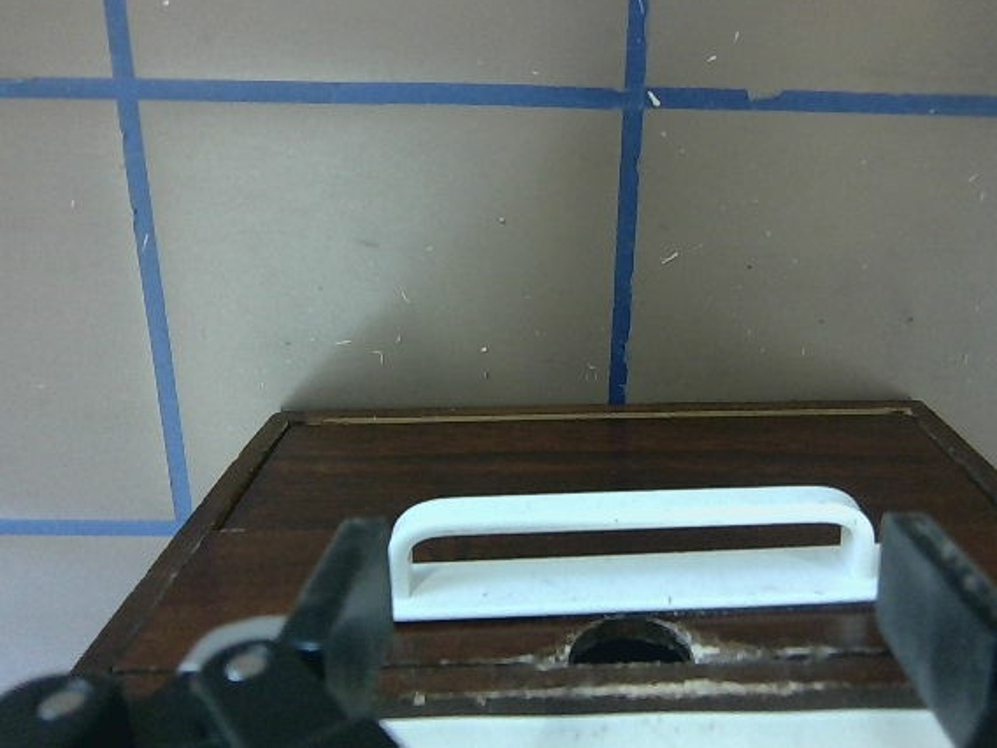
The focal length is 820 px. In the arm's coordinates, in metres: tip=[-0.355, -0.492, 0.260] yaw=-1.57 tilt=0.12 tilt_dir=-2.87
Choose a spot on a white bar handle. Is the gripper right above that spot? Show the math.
White bar handle: at (794, 573)
Spot straight below the gripper: (593, 234)
Error right in the picture ≈ 0.065 m
Error up in the picture ≈ -0.087 m
Picture right, in the arm's axes = (cos(yaw), sin(yaw)) = (cos(-1.57), sin(-1.57)) = (0.001, -1.000)
Picture up, in the arm's axes = (-sin(yaw), cos(yaw)) = (1.000, 0.001)
Move = error right × picture right + error up × picture up = 0.065 × (0.001, -1.000) + (-0.087) × (1.000, 0.001) = (-0.087, -0.065) m
Goal = tip + move = (-0.355, -0.492) + (-0.087, -0.065) = (-0.442, -0.557) m
Distance to move = √((-0.087)² + (-0.065)²) = 0.109 m
Lined up (within 0.02 m)? 0.109 ≥ 0.02, so no
